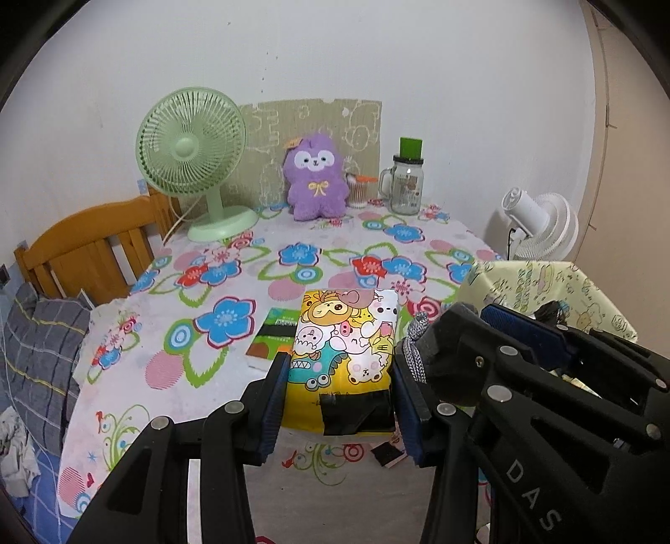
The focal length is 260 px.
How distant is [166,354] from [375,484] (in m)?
0.270

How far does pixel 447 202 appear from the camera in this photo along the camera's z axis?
73.7cm

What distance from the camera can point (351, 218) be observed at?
56.7 cm

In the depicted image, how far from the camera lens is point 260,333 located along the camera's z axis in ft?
0.861

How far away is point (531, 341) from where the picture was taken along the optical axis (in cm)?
9.6

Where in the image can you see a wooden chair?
(88, 251)

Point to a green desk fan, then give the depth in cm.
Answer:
(192,162), 35.7 cm

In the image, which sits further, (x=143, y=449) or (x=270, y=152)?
(x=270, y=152)

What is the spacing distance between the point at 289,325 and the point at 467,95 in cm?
79.7

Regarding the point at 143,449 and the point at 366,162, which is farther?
the point at 366,162

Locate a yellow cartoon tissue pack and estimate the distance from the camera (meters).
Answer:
(345, 347), 0.113 meters

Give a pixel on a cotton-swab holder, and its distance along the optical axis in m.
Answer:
(357, 192), 0.599 m

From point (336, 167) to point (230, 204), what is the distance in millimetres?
306

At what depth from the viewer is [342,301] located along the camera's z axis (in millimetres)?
129

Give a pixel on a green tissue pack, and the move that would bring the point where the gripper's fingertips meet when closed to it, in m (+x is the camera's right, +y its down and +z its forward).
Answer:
[274,330], offset (-0.066, 0.005, 0.133)

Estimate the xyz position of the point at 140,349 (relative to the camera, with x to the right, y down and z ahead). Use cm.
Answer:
(-25.9, 7.4, 26.1)

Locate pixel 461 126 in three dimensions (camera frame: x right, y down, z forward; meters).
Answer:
(0.367, -0.494, 0.586)

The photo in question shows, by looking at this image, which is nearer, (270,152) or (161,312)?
(161,312)

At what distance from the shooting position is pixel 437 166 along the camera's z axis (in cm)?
66.3

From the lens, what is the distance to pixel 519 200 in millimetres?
588

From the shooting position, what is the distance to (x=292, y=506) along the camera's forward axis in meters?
0.146

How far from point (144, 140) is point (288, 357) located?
19.10 inches
